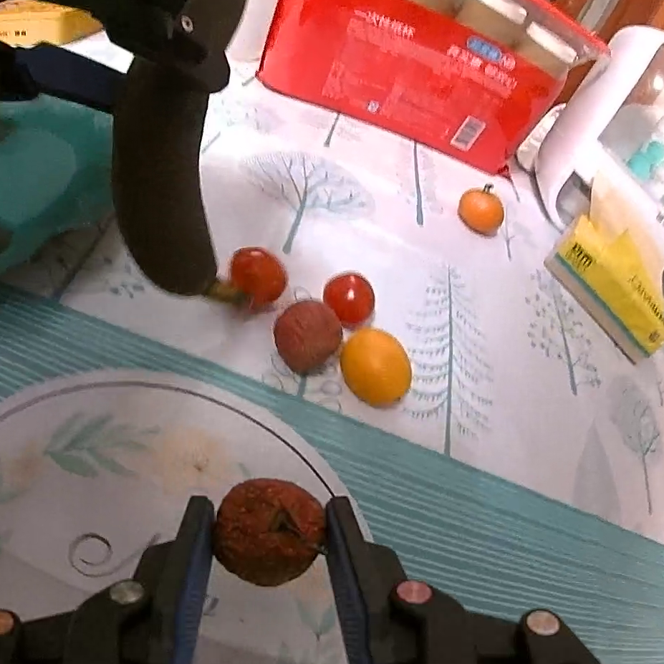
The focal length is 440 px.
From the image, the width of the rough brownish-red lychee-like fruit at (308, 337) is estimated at 1.2 inches.
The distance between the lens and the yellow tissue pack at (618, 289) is 11.2 inches.
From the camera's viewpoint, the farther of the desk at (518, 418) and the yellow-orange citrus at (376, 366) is the desk.
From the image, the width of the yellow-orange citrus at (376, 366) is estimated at 1.5 inches.
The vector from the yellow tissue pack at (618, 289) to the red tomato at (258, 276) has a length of 12.7 inches.
